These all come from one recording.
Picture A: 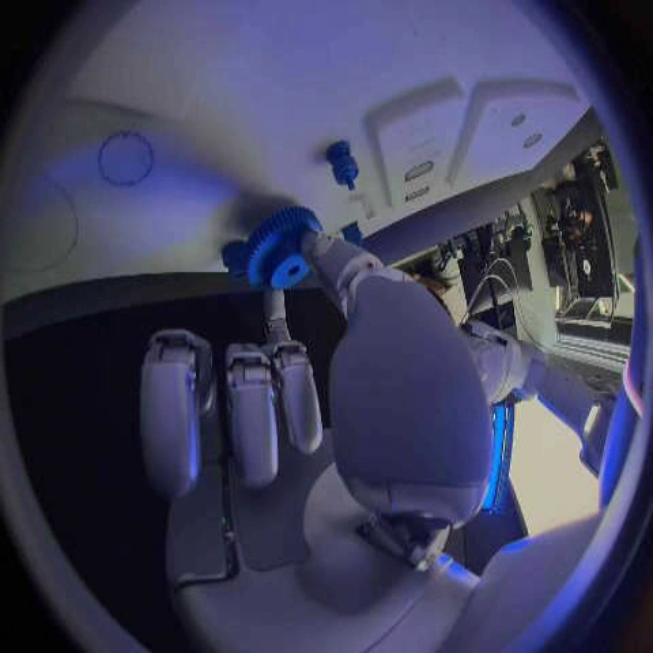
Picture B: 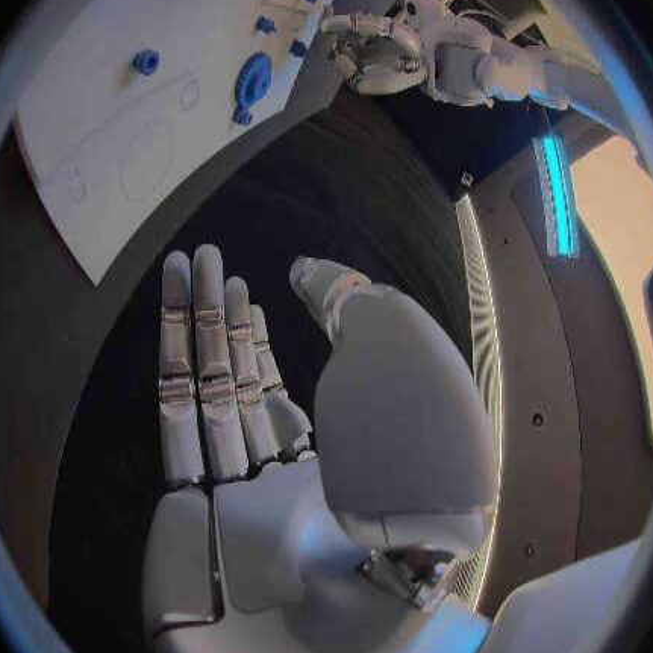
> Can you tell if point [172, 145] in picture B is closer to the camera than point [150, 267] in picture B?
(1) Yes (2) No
1
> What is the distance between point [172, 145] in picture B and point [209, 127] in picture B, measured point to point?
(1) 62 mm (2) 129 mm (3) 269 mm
1
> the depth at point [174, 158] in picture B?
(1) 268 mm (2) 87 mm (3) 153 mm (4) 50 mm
3
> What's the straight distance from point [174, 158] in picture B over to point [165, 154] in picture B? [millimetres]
17 mm
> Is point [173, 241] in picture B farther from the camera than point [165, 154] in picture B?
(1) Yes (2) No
1
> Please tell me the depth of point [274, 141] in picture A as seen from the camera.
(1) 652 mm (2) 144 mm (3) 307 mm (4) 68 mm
4
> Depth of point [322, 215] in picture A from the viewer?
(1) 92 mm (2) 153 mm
2
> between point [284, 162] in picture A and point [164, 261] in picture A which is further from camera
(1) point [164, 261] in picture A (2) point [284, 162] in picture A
1
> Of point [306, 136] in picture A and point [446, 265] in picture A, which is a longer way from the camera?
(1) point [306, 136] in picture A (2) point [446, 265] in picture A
2
